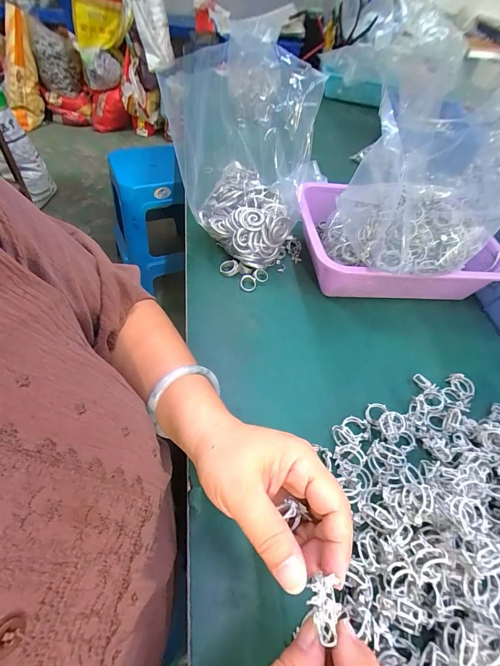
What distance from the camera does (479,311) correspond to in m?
0.505

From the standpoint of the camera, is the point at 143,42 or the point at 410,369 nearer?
the point at 410,369

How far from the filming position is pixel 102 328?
0.875 feet

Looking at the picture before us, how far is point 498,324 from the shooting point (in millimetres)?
482

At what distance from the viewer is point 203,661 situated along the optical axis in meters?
0.227

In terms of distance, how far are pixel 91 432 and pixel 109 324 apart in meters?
0.113

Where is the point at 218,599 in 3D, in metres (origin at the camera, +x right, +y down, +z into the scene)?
(-0.025, 0.213, 0.251)

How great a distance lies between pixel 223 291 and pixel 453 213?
31.1 centimetres

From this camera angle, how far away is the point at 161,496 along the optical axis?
0.726 ft

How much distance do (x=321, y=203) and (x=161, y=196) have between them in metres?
0.759

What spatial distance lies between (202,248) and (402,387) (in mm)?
358

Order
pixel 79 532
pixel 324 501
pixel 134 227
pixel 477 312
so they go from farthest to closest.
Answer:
pixel 134 227 > pixel 477 312 > pixel 324 501 > pixel 79 532

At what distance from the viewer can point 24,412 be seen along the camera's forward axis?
0.509ft

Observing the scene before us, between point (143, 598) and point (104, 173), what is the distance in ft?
7.203

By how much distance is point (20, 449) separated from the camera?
0.149 meters

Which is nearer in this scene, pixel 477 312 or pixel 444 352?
pixel 444 352

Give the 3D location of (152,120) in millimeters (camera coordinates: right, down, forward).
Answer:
(-638, -1399, 2062)

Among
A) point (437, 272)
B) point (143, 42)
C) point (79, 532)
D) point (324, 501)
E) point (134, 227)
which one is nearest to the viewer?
point (79, 532)

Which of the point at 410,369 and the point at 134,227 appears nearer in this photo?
the point at 410,369

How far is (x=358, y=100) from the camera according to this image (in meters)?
0.985

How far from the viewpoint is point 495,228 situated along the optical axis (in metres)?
0.419

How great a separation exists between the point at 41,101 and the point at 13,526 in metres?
2.866

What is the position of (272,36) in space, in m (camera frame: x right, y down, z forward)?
(0.047, -0.618, 0.655)
